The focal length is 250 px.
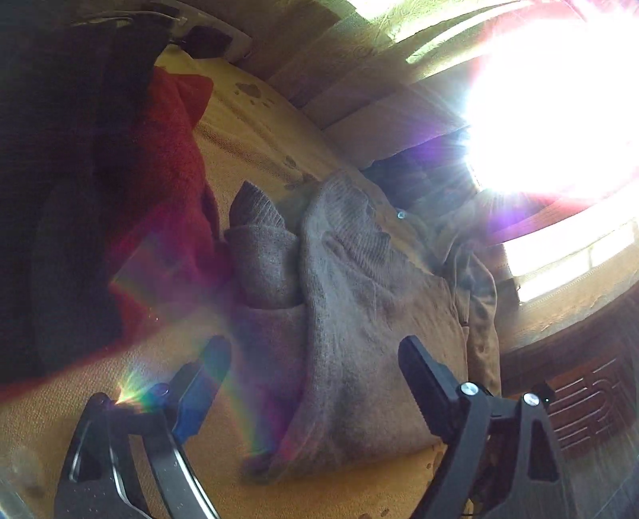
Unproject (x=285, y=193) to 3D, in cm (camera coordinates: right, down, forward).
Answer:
(-2.6, -6.9, 20.8)

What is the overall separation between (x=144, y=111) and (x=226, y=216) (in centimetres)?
8.9

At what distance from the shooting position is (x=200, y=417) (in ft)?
0.230

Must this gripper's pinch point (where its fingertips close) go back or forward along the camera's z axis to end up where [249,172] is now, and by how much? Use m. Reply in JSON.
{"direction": "forward", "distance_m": 0.055}

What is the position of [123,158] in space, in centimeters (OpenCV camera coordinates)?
(-8.0, -4.7, 7.0)

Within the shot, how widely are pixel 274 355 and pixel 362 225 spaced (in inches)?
6.37

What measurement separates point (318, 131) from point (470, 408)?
359 millimetres

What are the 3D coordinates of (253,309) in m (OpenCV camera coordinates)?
(-0.031, 0.019, 0.118)

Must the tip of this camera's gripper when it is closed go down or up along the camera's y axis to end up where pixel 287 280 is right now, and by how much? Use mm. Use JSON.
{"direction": "up", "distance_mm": 30}

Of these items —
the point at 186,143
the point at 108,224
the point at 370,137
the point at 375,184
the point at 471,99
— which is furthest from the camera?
the point at 375,184

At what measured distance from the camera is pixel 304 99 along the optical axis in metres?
0.289

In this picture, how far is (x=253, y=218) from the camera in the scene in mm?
119

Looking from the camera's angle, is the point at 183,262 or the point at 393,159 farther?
the point at 393,159

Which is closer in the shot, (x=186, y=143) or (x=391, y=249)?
(x=186, y=143)

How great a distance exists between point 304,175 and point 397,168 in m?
0.199

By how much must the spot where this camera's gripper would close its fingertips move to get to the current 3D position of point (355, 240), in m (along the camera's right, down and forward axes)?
(0.037, -0.062, 0.087)

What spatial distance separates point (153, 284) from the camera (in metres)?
0.083

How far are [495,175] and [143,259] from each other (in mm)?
464

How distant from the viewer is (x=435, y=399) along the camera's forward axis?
72 mm

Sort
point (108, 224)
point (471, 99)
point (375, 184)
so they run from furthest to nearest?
point (375, 184) > point (471, 99) > point (108, 224)

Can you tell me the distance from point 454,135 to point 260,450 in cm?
42.4

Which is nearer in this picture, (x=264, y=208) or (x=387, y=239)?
(x=264, y=208)

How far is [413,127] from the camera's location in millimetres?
266

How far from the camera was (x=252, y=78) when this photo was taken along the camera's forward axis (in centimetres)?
26.3

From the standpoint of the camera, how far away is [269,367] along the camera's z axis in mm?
116

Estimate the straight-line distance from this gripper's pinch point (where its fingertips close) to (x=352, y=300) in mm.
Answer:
52

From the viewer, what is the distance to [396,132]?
282 millimetres
